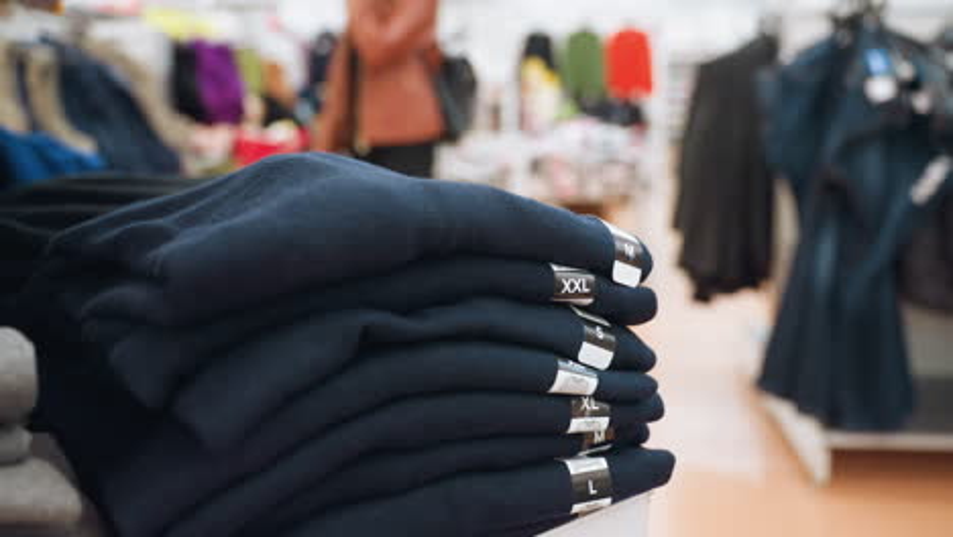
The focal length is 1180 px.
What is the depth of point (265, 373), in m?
1.933
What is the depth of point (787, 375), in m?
3.817
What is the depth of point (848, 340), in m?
3.677
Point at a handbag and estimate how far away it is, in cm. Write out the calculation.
Location: (457, 96)
Opposite edges: (455, 57), (457, 139)
Size in pixels = √((457 - 455)² + (139 - 57)²) = 82 px
Real size ≈ 29.3 cm
Distance from the camera = focal length × real size / size in pixels = 1180 × 29.3 / 82 = 421.6 cm
